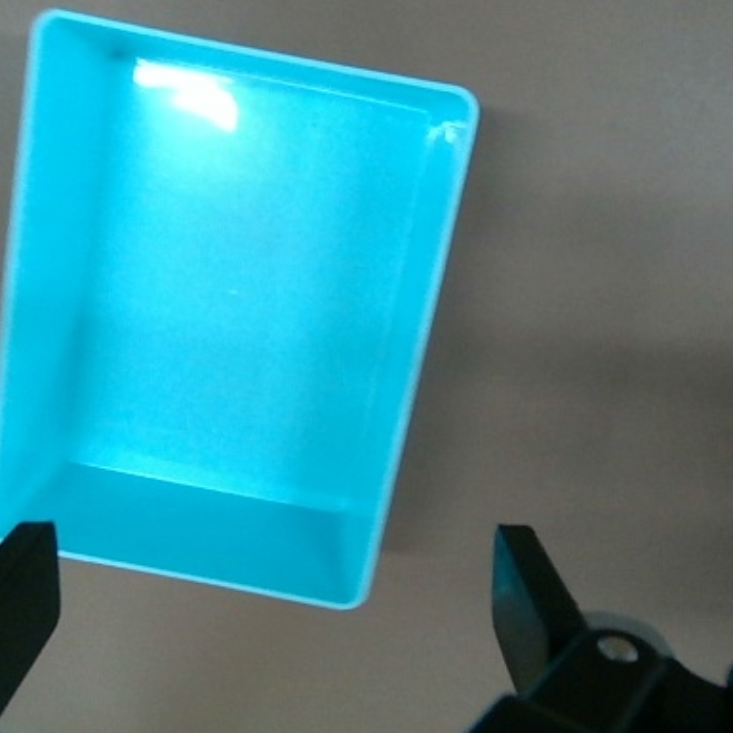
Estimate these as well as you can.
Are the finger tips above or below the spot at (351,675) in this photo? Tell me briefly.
In the photo, the finger tips are above the spot at (351,675).
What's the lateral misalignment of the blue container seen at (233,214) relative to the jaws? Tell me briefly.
Roughly 5.2 cm to the left for the blue container.
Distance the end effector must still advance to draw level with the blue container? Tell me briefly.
About 35.5 cm.
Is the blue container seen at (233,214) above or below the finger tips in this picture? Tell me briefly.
In the picture, the blue container seen at (233,214) is above the finger tips.
